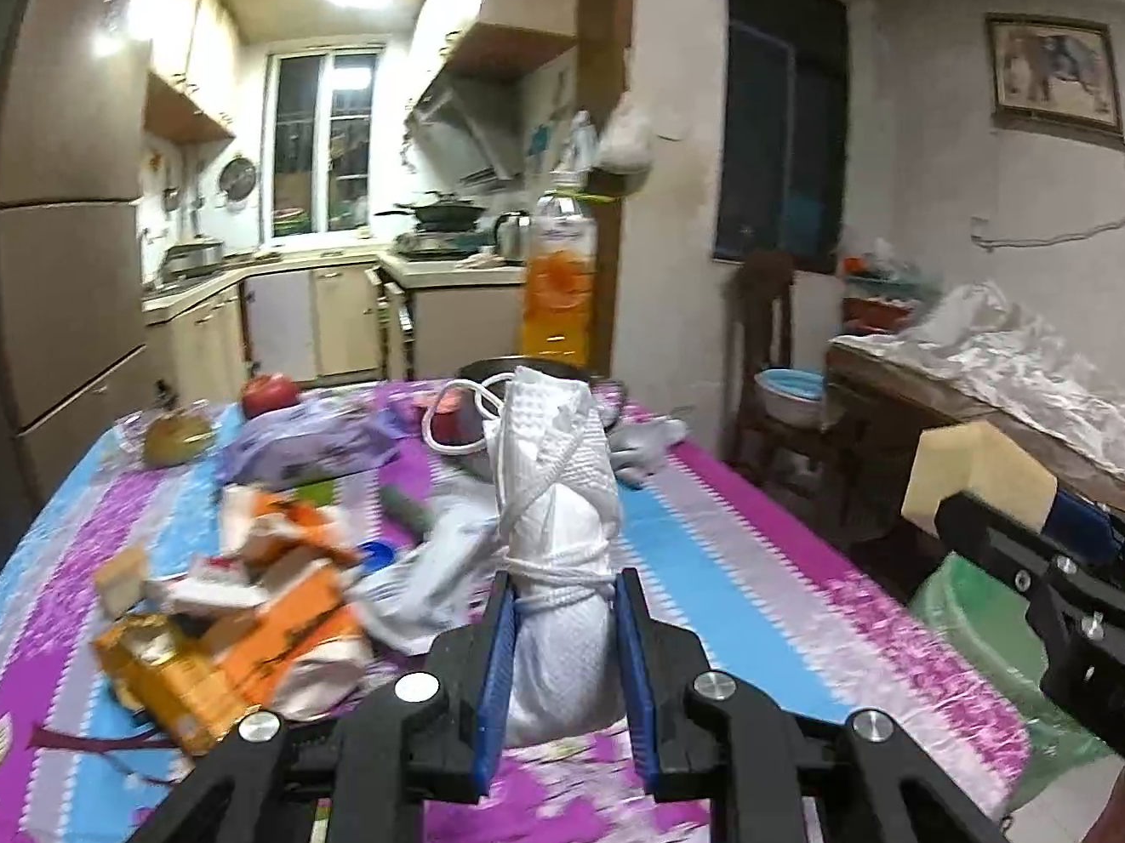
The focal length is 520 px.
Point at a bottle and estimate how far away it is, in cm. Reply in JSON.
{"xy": [561, 242], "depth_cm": 56.3}
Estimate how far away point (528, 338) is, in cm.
63.0
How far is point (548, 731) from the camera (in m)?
0.098
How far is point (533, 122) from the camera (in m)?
1.838
